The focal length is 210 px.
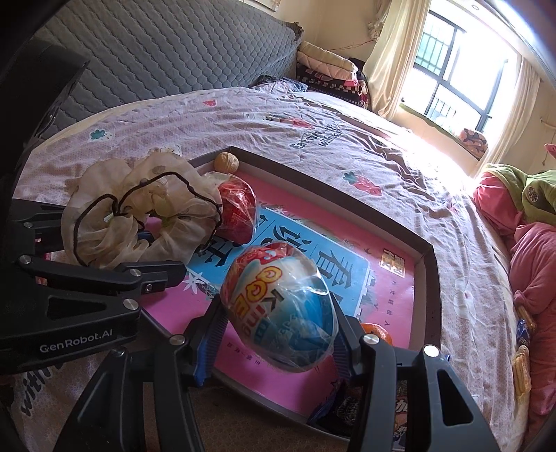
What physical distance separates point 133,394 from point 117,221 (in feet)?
0.299

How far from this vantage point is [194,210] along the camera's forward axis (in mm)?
131

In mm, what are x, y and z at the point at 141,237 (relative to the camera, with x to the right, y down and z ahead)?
(-88, -4, 121)

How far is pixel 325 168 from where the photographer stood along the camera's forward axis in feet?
1.136

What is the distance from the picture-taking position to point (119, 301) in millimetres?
66

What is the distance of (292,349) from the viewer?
76mm

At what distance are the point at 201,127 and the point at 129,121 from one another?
200mm

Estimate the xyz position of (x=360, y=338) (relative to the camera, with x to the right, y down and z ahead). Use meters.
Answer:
(0.034, 0.038, 0.076)

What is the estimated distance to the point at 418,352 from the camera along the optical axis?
0.067 meters

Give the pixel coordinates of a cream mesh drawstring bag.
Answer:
(139, 208)

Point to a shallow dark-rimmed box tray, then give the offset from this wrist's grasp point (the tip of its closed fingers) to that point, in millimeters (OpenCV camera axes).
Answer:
[429, 257], offset (180, -20, 76)

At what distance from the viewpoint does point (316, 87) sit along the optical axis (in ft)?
4.606

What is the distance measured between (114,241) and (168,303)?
62mm

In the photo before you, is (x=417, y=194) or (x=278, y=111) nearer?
(x=417, y=194)

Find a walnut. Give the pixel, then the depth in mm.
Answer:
[226, 162], 254 mm

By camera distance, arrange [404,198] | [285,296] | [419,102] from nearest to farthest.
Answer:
[285,296]
[404,198]
[419,102]

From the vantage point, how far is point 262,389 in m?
0.109

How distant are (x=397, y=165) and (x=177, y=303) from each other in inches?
21.65

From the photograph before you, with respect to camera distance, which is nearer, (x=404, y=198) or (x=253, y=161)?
(x=253, y=161)

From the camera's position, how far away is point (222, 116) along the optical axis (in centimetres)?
41.2
